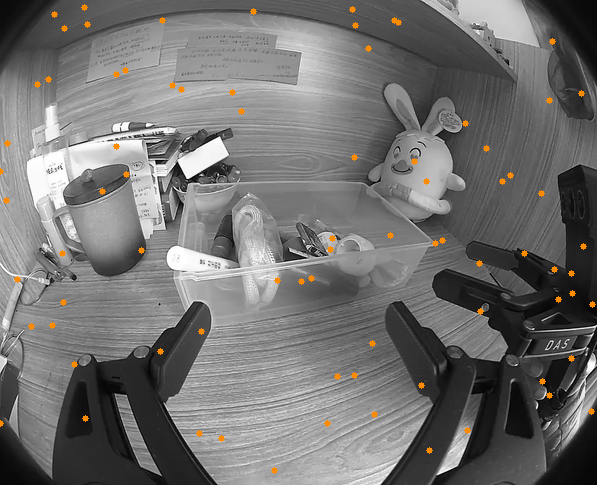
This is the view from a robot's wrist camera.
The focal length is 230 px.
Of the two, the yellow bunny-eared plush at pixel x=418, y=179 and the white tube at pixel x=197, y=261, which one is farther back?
yellow bunny-eared plush
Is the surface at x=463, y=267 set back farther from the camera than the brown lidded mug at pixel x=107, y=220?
yes
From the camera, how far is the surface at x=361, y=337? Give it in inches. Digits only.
8.2
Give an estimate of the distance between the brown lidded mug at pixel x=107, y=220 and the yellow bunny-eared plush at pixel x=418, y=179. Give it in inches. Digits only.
17.9
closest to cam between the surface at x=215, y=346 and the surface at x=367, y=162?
surface at x=215, y=346
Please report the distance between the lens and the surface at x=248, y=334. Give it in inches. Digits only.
7.8
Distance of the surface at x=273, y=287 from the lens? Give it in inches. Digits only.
7.1
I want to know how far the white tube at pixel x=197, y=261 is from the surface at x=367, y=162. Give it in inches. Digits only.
17.0
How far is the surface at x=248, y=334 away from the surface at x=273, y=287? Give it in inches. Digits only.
2.3
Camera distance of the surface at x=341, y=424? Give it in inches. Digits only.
5.3
